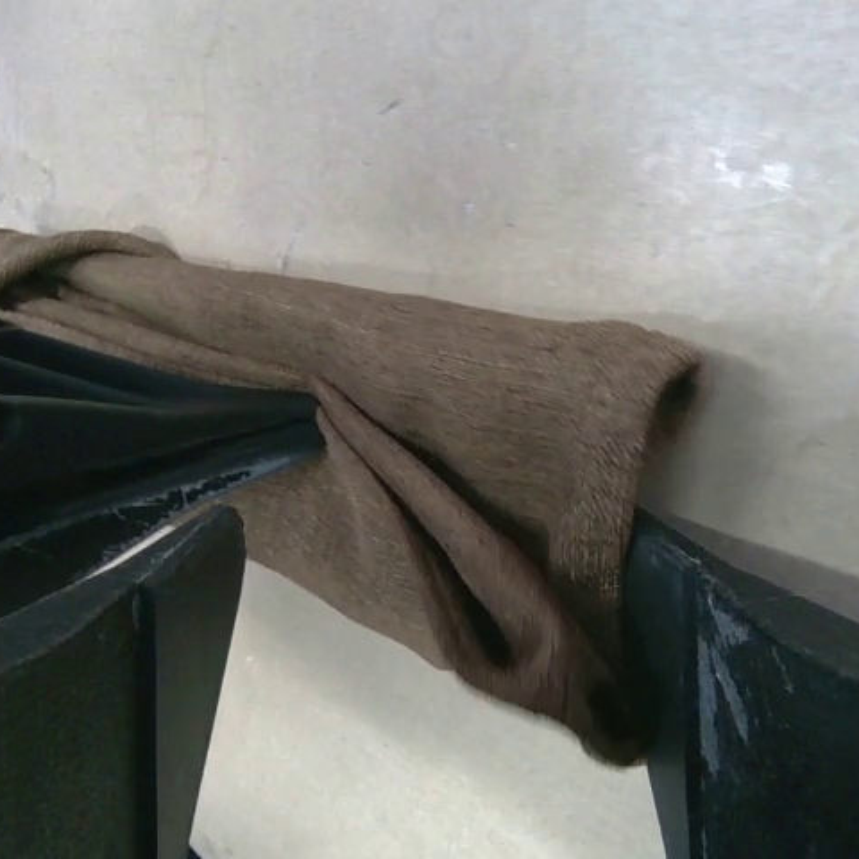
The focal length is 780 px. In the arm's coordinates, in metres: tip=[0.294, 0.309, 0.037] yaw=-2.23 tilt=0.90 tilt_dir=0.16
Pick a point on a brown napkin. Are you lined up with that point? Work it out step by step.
Brown napkin: at (448, 527)
Where the gripper would land if it went straight down: (448, 511)
Offset right in the image ~ 0.000 m
Offset up in the image ~ -0.002 m
Image right, in the arm's axes = (cos(yaw), sin(yaw)) = (cos(-2.23), sin(-2.23)) = (-0.612, -0.790)
Image up, in the arm's axes = (-sin(yaw), cos(yaw)) = (0.790, -0.612)
Move = offset right * image right + offset up * image up = 0.000 * (-0.612, -0.790) + (-0.002) * (0.790, -0.612) = (-0.002, 0.001) m
Target = tip + move = (0.294, 0.309) + (-0.002, 0.001) = (0.292, 0.310) m
Length of the move = sqrt((-0.002)**2 + 0.001**2) = 0.002 m
Lined up (within 0.02 m)? 0.002 < 0.02, so yes
